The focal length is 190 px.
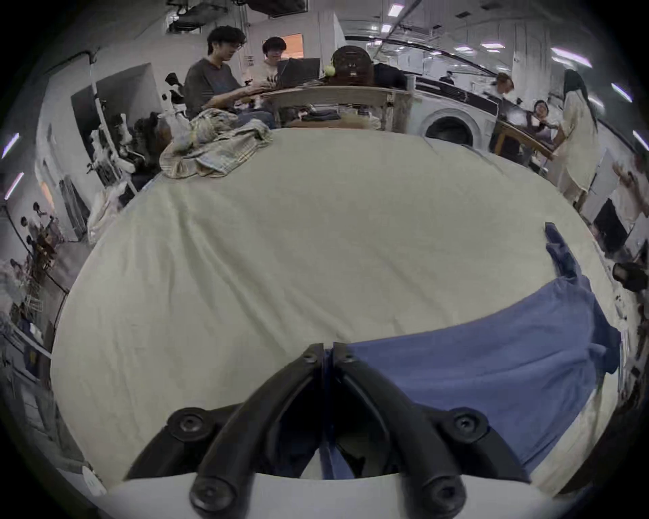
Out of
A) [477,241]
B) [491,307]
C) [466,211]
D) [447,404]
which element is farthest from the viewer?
[466,211]

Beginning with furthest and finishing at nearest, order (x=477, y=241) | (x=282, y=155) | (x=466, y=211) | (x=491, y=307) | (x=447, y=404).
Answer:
(x=282, y=155) > (x=466, y=211) > (x=477, y=241) > (x=491, y=307) > (x=447, y=404)

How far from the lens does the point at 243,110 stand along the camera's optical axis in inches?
40.28

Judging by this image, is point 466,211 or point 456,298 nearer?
point 456,298

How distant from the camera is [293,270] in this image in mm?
216

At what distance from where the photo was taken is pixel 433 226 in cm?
25.7

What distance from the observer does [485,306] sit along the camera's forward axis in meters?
0.173

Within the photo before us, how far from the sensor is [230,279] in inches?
8.24

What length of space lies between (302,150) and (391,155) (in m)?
0.235

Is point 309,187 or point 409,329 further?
point 309,187

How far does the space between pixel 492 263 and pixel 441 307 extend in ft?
0.421

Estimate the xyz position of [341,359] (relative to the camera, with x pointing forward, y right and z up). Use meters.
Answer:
(0.088, 0.009, -0.050)

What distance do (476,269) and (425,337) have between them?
0.447 ft

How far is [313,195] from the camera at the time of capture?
1.018 ft

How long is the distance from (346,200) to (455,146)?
645 mm

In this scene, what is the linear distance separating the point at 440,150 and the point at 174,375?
0.810 metres

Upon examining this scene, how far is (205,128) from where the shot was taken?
0.419 metres

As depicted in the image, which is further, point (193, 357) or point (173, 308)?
point (173, 308)

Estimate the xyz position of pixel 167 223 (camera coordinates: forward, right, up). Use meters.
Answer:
(0.286, -0.302, 0.070)

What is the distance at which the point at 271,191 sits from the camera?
32.6cm

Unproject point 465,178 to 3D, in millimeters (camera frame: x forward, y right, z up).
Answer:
(368, 351, 203)

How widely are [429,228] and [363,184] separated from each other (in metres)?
0.146

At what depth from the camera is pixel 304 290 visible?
20.0cm
